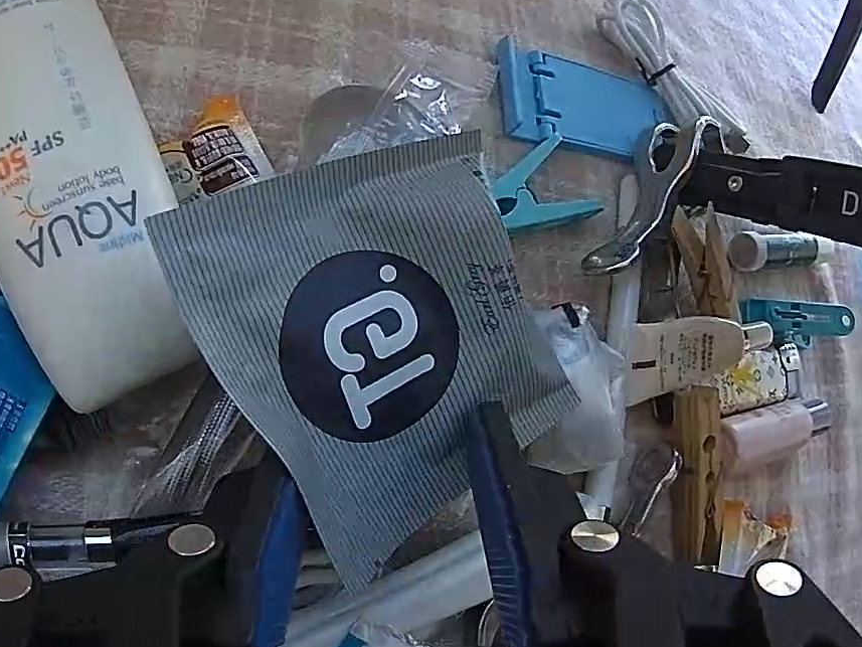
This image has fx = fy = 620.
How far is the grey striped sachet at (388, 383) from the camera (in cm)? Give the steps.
Actual size ≈ 7.0 cm
Edges: (308, 168), (436, 511)
Size in the image = sqrt((436 - 308)^2 + (511 - 168)^2) = 366 px
Depth = focal length * actual size / size in the image = 620 * 7.0 / 366 = 11.9 cm
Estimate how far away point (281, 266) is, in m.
0.107
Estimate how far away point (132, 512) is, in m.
0.120
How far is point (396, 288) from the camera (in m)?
0.114
